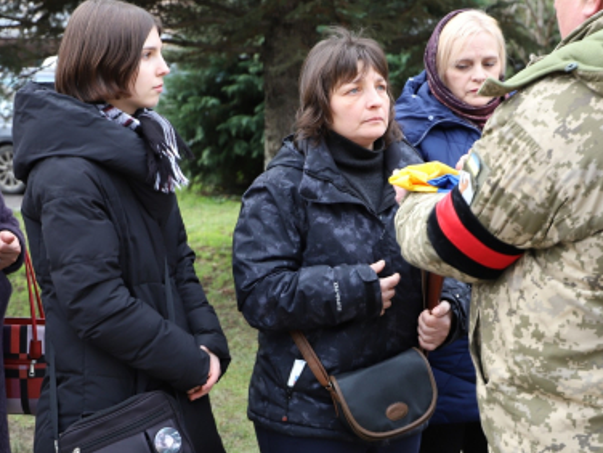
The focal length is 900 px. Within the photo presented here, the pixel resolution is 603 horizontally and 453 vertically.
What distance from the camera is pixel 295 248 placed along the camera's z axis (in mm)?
2687

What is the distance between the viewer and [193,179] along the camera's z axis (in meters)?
13.0

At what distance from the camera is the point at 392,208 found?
110 inches

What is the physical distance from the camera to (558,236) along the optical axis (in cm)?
187

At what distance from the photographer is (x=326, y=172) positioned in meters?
2.69

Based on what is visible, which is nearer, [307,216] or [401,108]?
[307,216]

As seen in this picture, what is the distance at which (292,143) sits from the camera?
111 inches

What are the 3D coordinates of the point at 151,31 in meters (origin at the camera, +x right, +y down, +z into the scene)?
(-0.44, -0.57, 2.64)

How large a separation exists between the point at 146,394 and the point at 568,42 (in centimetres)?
144

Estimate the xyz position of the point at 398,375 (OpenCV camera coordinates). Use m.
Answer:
(0.29, 0.44, 2.67)

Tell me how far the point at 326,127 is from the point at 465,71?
69 cm

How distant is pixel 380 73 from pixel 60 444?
1453 mm

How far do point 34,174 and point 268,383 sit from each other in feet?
2.96

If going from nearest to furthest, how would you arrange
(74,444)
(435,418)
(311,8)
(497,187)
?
(497,187) < (74,444) < (435,418) < (311,8)

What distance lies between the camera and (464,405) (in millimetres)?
3018

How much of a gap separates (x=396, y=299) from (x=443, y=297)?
0.57 feet

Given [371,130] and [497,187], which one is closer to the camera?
[497,187]

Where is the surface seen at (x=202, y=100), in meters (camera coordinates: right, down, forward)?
(-1.33, -1.70, 12.17)

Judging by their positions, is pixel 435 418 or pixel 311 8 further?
pixel 311 8

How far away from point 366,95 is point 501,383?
1.08 meters

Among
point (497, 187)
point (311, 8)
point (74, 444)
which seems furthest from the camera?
point (311, 8)

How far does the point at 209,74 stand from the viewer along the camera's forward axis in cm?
1226

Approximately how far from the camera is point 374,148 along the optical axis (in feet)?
9.65
